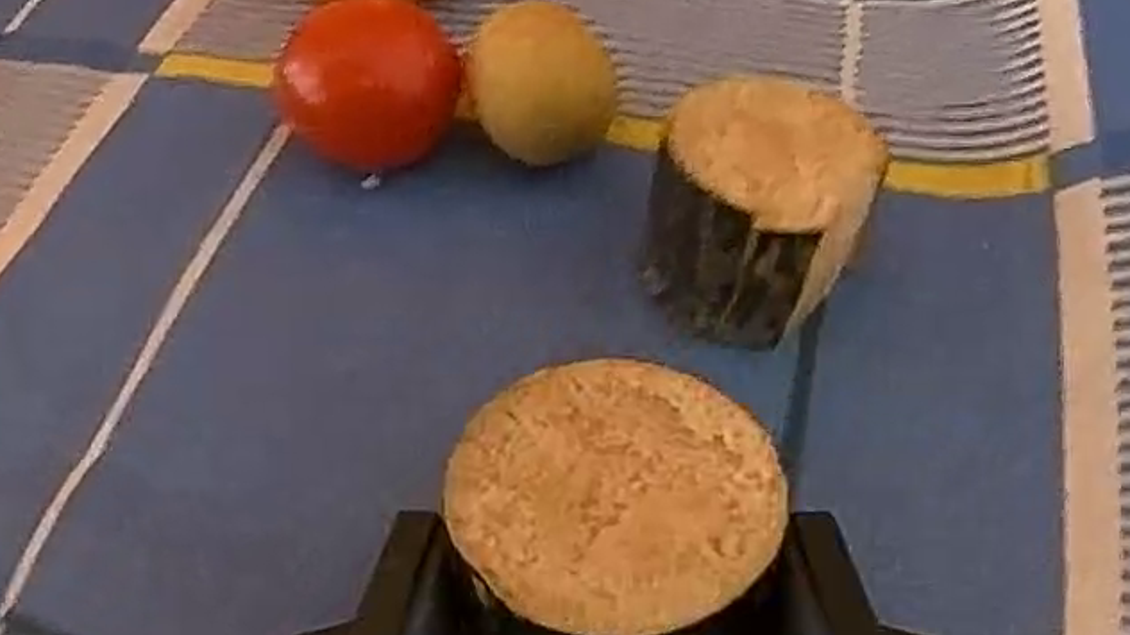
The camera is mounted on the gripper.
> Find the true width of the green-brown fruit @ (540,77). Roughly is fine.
About 22 mm.
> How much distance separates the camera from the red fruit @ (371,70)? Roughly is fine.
About 168 mm.
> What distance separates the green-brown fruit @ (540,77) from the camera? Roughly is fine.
About 168 mm.
